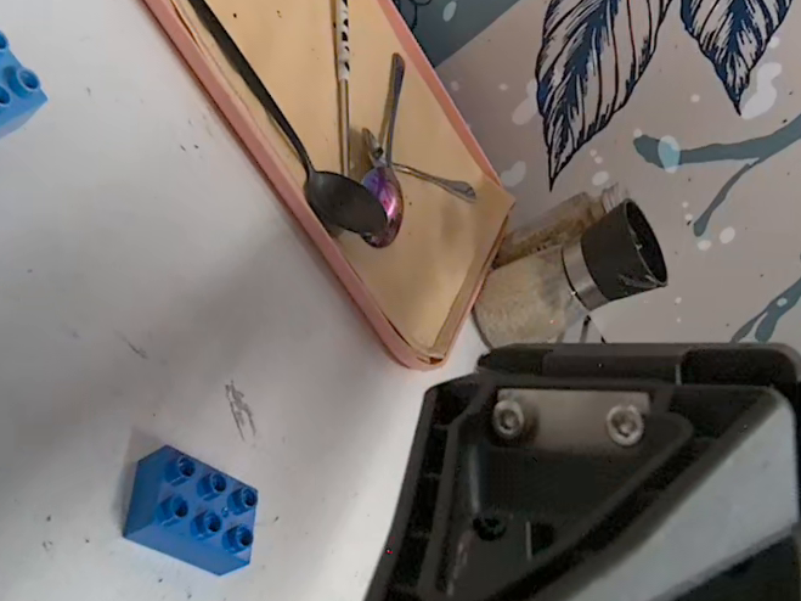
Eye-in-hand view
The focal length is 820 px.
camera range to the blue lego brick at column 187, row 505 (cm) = 31.6
